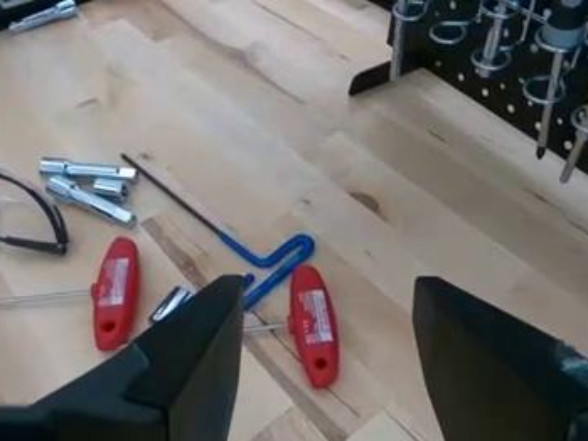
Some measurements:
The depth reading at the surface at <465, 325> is 8.3 centimeters.
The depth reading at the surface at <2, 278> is 34.0 centimeters.
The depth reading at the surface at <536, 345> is 7.6 centimeters.
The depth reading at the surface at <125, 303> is 31.3 centimeters.
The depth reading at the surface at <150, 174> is 40.7 centimeters.
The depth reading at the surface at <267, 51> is 52.4 centimeters.
